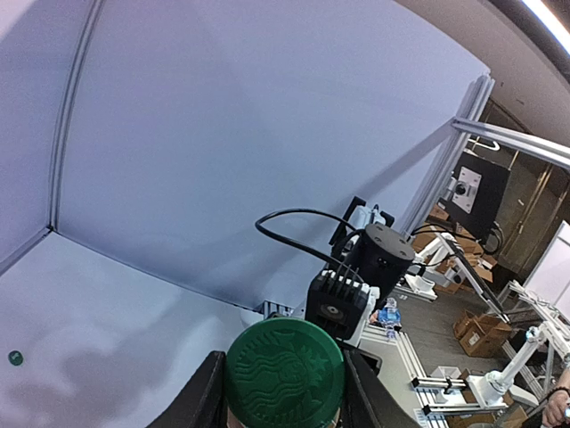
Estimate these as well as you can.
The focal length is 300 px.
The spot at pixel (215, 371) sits 76mm from the camera.
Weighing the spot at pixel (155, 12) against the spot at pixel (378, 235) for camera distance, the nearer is the spot at pixel (378, 235).
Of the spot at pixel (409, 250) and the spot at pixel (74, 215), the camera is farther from the spot at pixel (74, 215).
